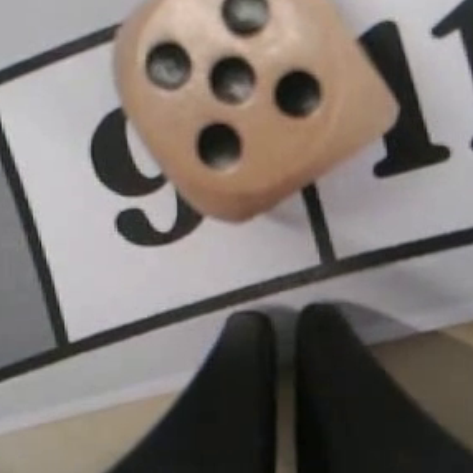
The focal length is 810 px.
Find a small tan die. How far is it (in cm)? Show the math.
Location: (247, 88)
Edge pixels: (145, 141), (339, 18)
Size in the image = sqrt((339 - 145)^2 + (141 - 18)^2) = 230 px
Real size: about 2.8 cm
Distance = focal length * real size / size in the image = 810 * 2.8 / 230 = 9.9 cm
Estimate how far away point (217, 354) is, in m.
0.100
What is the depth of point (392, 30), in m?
0.122
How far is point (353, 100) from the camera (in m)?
0.097
